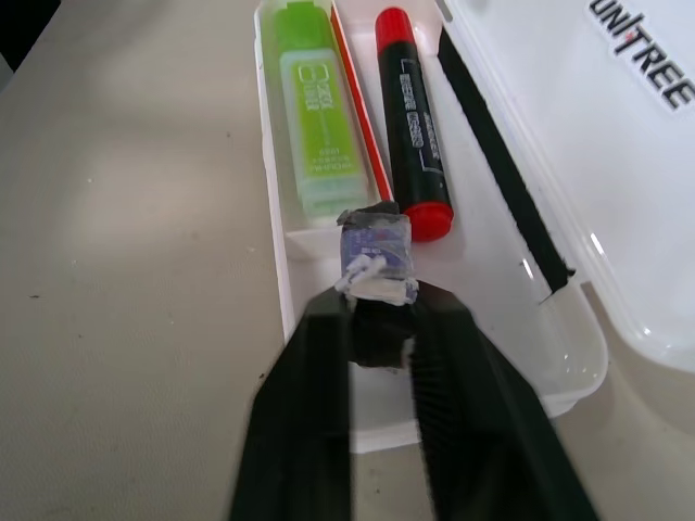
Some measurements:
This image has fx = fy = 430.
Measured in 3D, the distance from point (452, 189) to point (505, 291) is 4.7 cm.
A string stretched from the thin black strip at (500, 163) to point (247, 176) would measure 10.0 cm.
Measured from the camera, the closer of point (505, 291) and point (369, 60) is point (505, 291).
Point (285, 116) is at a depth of 17.6 cm.
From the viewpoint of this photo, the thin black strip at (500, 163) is 16.2 cm away.
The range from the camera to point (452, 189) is 17.0 cm.
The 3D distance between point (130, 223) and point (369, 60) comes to 12.8 cm.
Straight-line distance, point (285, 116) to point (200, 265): 7.0 cm.
